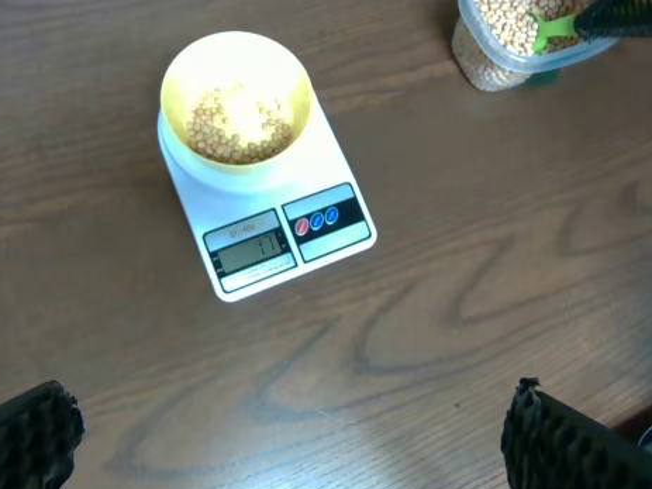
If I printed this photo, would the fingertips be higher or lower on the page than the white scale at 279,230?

lower

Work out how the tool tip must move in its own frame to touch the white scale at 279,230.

1.5 cm left, 8.5 cm down, 29.6 cm forward

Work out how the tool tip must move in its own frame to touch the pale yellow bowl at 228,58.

5.7 cm left, 5.1 cm up, 34.2 cm forward

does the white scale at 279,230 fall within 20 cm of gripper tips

no

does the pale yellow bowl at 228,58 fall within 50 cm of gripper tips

yes

